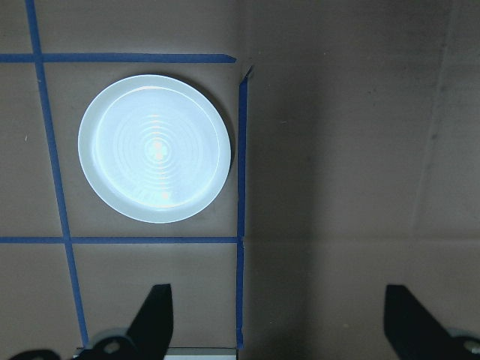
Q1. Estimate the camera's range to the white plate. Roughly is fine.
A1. approximately 43 cm

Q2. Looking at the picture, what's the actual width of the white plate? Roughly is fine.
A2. approximately 18 cm

